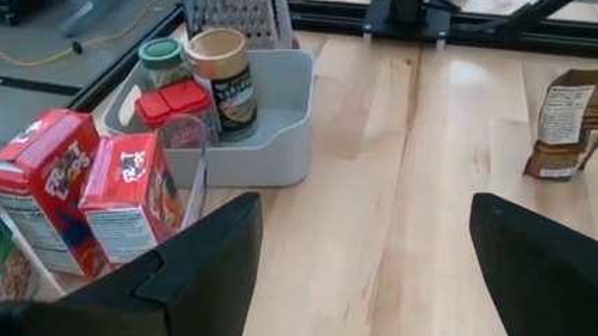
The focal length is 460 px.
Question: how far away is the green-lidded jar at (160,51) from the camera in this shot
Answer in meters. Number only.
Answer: 0.461

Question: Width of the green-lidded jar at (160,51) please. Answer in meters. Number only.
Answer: 0.038

